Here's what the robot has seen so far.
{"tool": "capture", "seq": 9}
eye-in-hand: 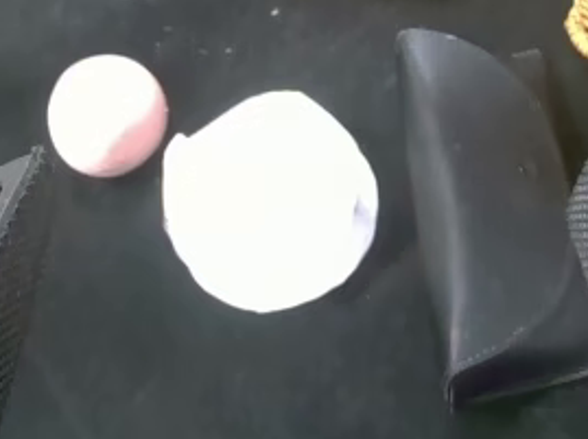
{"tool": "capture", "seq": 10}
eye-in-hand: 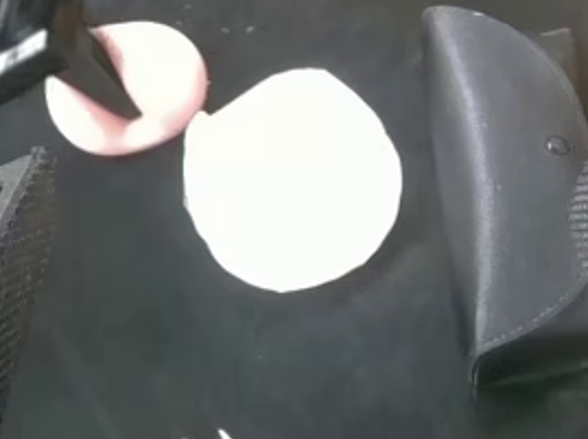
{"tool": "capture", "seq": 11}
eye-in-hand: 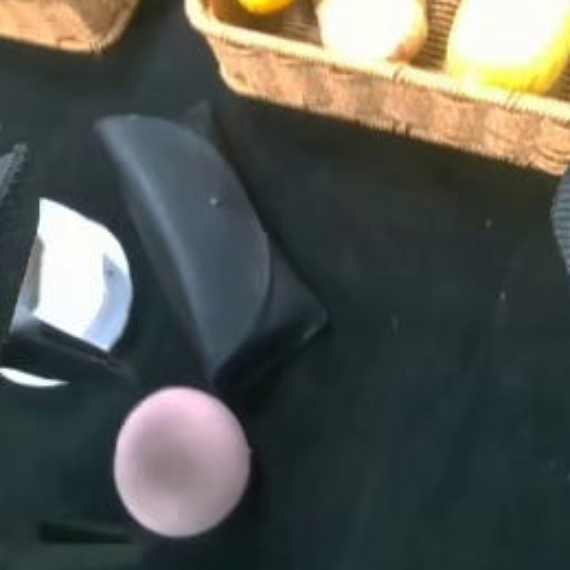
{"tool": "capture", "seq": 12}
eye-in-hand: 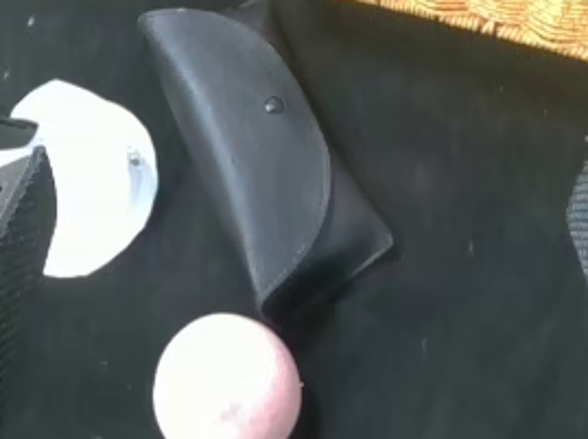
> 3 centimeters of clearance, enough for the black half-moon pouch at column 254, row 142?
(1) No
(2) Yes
(1)
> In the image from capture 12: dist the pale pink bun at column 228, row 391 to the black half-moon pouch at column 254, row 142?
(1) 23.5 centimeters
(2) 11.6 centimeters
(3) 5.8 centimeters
(2)
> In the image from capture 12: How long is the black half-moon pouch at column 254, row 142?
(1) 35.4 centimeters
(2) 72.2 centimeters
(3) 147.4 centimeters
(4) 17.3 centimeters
(4)
